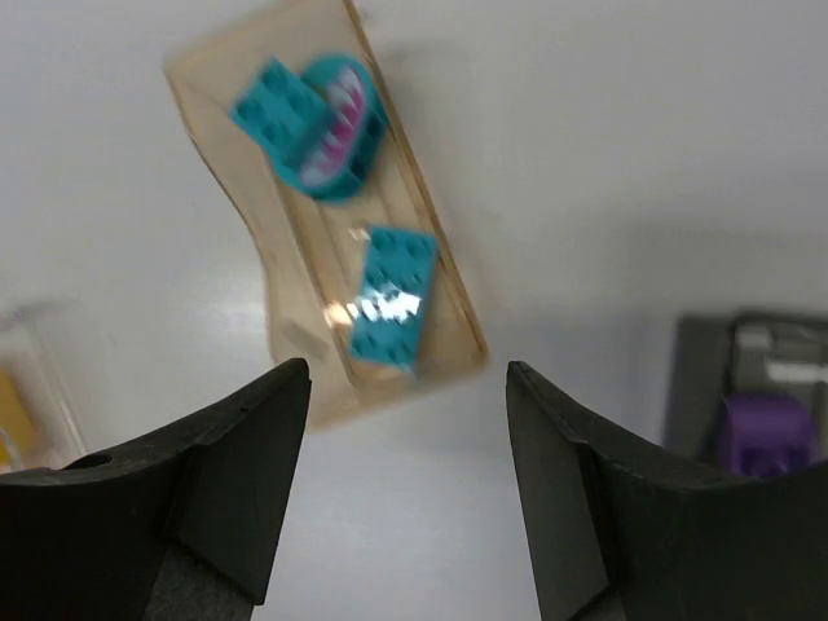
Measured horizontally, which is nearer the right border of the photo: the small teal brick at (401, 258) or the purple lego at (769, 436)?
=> the purple lego
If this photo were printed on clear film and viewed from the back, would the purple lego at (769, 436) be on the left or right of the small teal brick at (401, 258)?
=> left
